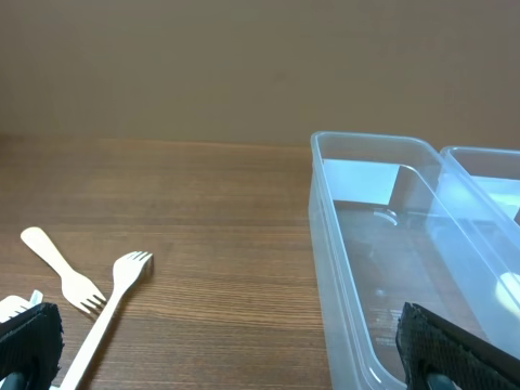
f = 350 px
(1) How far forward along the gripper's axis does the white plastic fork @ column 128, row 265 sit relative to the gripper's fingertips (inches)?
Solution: In the gripper's forward direction, the gap from the tips to the white plastic fork @ column 128, row 265 measures 7.8 in.
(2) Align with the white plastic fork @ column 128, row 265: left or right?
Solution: To reach the white plastic fork @ column 128, row 265, the hand has to go left.
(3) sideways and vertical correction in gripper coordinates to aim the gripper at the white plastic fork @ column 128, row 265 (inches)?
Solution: The alignment correction needed for the white plastic fork @ column 128, row 265 in the gripper frame is 3.9 in to the left and 5.3 in down.
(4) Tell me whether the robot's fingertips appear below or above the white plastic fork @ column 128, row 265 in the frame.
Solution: The robot's fingertips appear below the white plastic fork @ column 128, row 265 in the frame.
